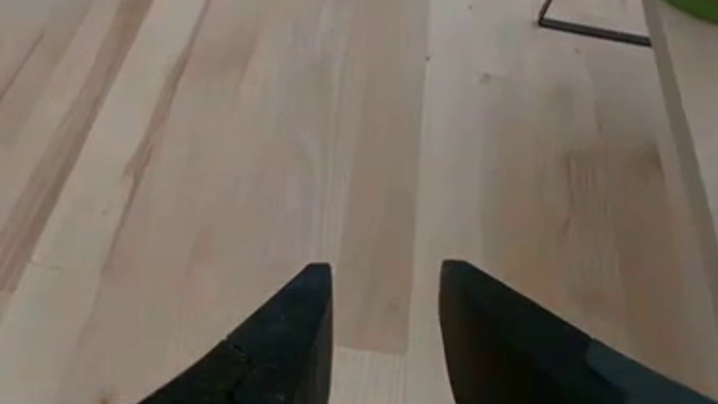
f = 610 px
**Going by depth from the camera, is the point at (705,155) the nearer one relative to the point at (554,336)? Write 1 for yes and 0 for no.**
0

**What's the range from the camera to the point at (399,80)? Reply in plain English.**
Somewhere near 0.490m.

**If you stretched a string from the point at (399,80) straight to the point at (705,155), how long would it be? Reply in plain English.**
About 0.250m, straight-line.

